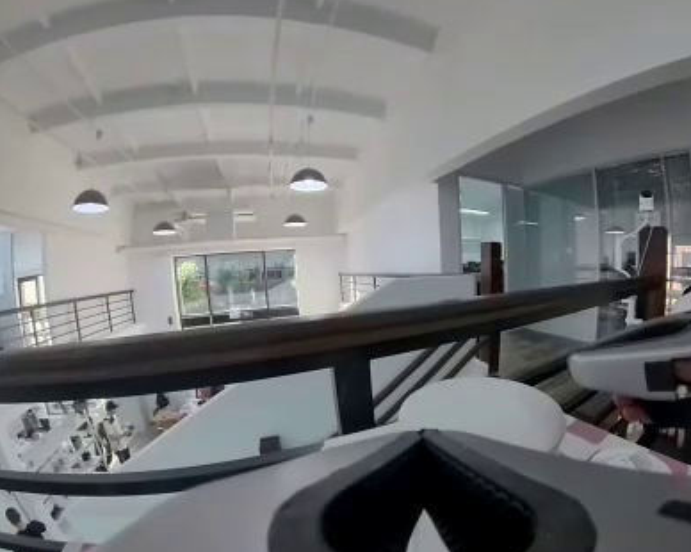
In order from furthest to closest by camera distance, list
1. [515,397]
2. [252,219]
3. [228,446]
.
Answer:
[252,219], [228,446], [515,397]

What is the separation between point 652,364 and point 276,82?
14.678ft

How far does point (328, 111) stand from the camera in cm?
387.1

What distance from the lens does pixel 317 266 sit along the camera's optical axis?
5967 millimetres

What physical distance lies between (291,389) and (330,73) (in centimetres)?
375.8

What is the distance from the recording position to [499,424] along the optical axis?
6.13 inches

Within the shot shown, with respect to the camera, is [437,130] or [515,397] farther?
[437,130]

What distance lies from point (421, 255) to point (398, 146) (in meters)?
1.616

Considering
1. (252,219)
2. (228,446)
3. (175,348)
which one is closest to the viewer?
(175,348)

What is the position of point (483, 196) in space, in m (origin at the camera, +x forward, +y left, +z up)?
(3.838, -2.144, 1.318)

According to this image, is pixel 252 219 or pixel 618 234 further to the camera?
pixel 252 219

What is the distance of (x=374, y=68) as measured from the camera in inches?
120.94

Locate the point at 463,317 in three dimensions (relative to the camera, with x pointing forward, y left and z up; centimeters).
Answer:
(44.4, -21.0, -7.5)

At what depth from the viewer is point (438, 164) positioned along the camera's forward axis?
270.5 cm

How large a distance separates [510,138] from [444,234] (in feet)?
5.022

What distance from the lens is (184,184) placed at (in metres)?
5.332

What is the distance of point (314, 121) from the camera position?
425.8 centimetres

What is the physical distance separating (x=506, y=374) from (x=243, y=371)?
8.444 feet

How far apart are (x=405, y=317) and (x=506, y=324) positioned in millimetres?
242

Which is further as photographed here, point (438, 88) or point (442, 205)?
point (442, 205)

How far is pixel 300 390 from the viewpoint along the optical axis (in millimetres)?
1899

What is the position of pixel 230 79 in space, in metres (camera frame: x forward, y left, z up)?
(3.311, 1.689, 2.677)

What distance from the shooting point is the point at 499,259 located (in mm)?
2132
